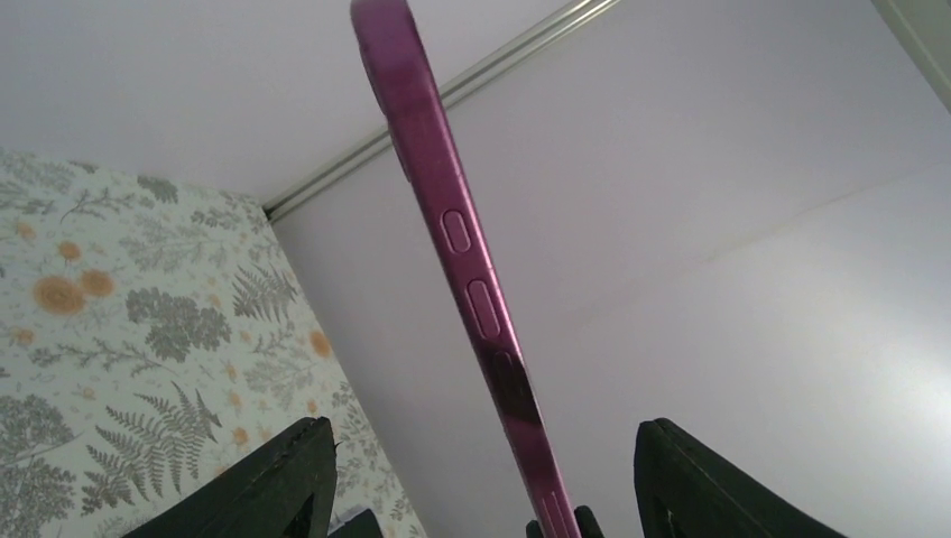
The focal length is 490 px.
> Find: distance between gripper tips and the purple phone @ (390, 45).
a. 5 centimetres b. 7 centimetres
b
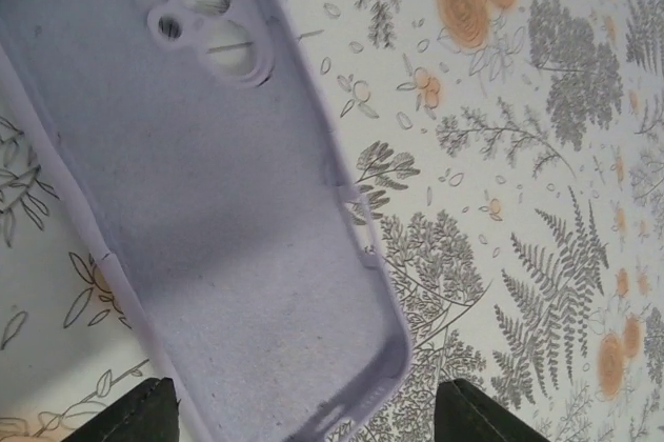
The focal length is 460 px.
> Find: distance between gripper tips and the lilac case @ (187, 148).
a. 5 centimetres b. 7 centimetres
b
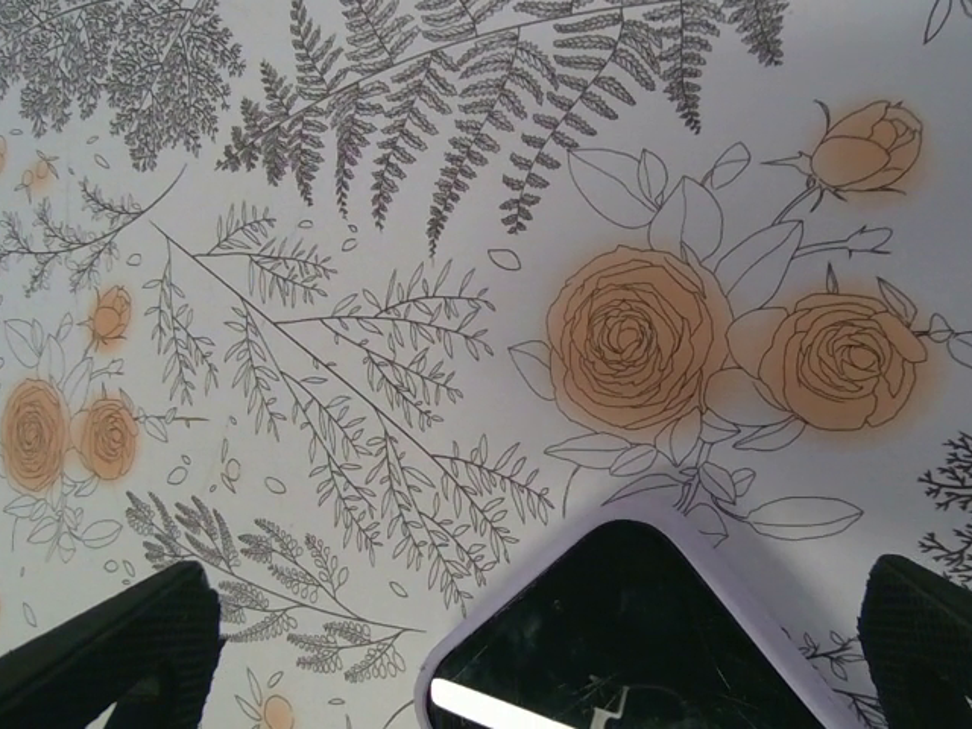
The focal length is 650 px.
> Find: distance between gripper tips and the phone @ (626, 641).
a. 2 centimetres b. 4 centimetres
b
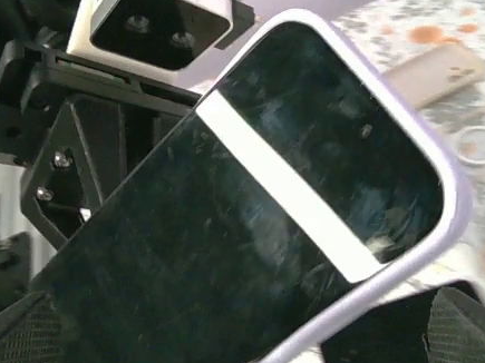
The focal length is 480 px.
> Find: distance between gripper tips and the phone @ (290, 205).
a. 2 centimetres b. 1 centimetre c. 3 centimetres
c
